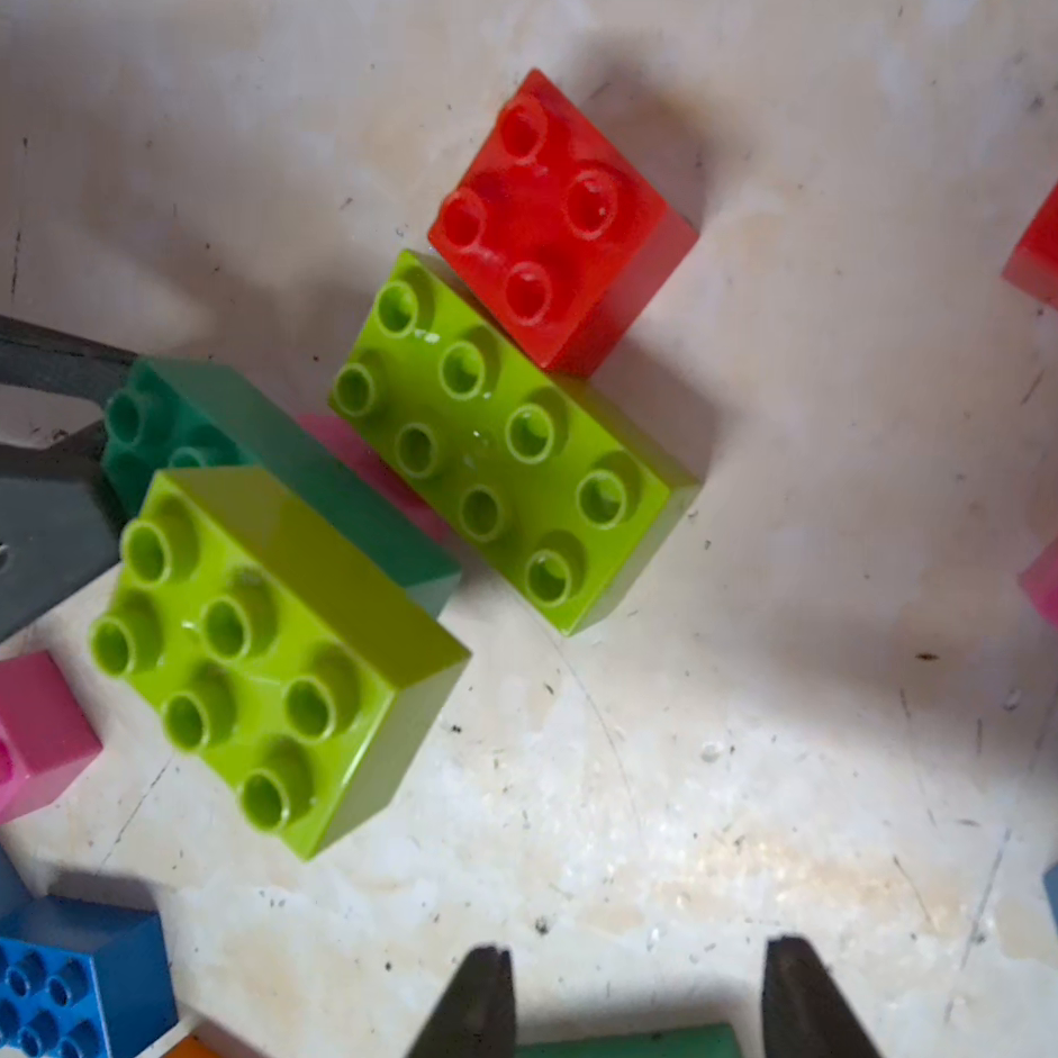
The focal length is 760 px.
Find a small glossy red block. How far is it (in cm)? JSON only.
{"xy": [558, 236], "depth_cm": 12.4}
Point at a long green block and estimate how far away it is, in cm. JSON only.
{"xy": [558, 489], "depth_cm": 12.9}
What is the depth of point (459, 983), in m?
0.091
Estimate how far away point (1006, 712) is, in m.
0.128
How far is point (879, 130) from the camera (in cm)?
12.3
